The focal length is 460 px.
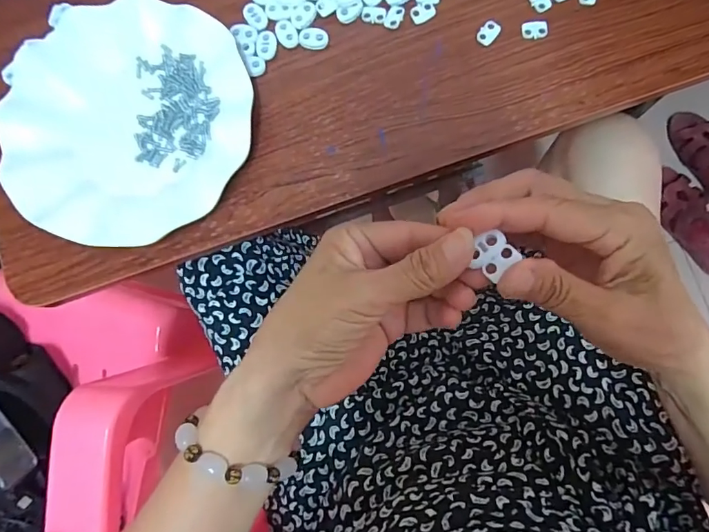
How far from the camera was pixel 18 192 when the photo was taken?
35.3cm

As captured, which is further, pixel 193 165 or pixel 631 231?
pixel 193 165

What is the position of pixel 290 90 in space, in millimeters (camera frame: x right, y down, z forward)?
(-49, -136, 360)

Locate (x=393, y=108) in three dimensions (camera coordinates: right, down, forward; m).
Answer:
(0.031, -0.120, 0.349)

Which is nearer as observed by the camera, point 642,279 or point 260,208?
point 642,279

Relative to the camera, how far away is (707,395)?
229mm

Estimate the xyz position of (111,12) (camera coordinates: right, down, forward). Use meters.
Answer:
(-0.187, -0.196, 0.367)

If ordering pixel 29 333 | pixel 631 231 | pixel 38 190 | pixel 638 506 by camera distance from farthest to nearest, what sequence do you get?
pixel 29 333 > pixel 38 190 > pixel 638 506 > pixel 631 231

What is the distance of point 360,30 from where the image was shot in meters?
0.357

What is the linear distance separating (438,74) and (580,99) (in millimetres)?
106

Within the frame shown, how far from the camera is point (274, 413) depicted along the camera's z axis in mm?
225

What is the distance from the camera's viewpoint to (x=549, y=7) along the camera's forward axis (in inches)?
13.33

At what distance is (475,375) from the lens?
467 millimetres

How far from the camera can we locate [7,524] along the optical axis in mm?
582

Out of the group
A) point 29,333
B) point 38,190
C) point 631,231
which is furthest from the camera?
point 29,333

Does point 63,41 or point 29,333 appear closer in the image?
point 63,41

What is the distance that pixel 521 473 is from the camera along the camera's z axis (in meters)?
0.338

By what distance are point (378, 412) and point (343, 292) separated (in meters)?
0.255

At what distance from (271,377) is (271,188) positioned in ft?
0.561

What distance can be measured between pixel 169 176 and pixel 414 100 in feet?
0.637

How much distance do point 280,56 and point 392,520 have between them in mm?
357

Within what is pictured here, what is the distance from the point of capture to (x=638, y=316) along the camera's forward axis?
20.5cm

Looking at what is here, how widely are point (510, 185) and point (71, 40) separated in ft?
1.186
